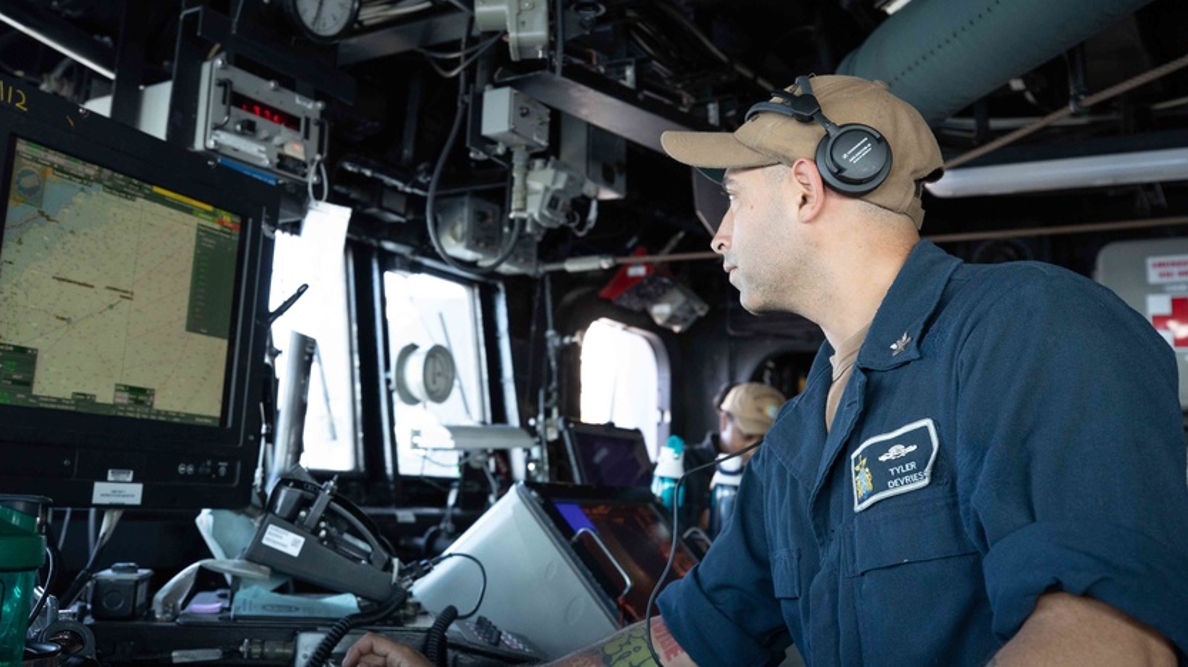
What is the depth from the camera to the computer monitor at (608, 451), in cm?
409.2
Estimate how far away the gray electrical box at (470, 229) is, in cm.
426.6
